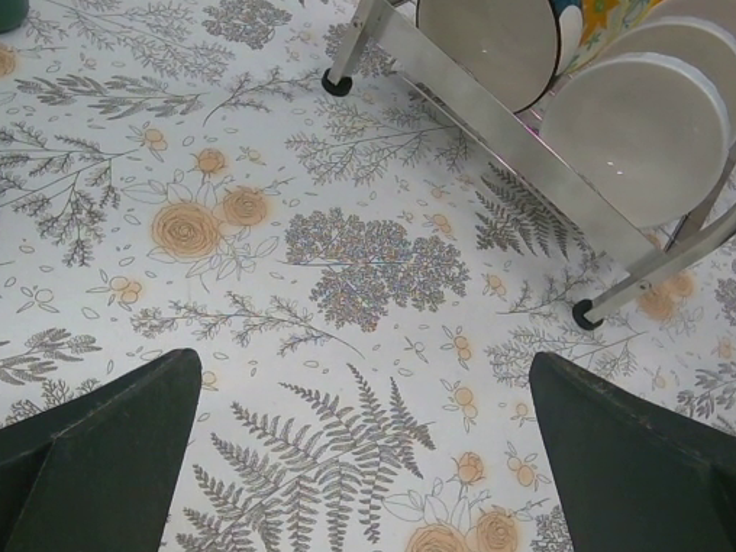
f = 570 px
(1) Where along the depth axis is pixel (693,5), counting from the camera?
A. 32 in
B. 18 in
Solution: B
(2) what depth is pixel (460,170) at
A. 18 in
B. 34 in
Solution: A
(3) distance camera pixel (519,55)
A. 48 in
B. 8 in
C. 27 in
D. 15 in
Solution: D
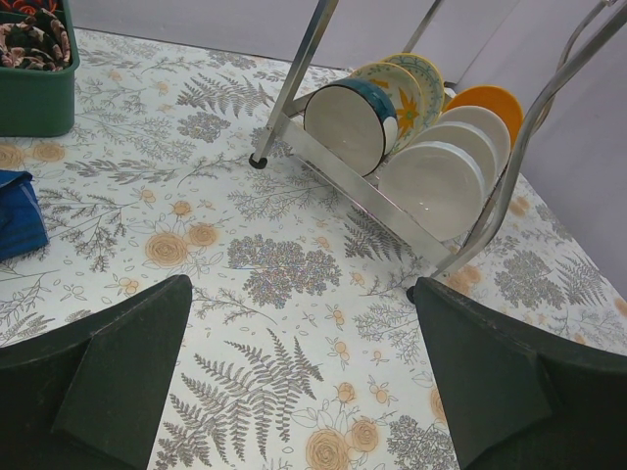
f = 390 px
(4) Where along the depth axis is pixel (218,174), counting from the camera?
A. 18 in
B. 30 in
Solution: A
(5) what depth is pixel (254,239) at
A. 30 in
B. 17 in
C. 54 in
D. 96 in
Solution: B
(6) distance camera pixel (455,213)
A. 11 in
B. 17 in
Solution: B
